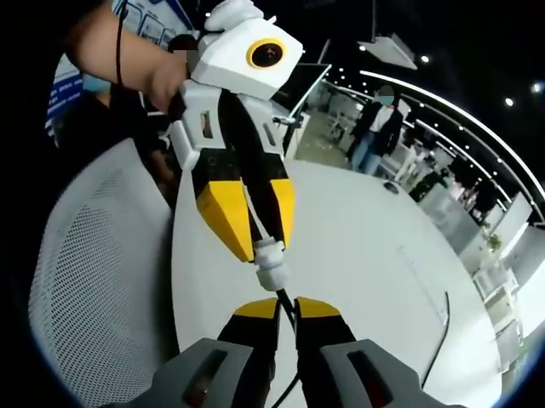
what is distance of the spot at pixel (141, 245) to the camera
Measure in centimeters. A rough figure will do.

Looks like 21 cm.

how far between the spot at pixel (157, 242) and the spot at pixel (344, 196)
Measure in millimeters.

Looks like 539 mm.

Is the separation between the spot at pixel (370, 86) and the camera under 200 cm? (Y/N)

N

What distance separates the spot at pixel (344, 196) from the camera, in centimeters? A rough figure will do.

57 cm.

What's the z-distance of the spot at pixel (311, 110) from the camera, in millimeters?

About 4805 mm from the camera.

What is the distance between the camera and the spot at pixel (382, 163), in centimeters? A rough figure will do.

Its depth is about 243 cm.

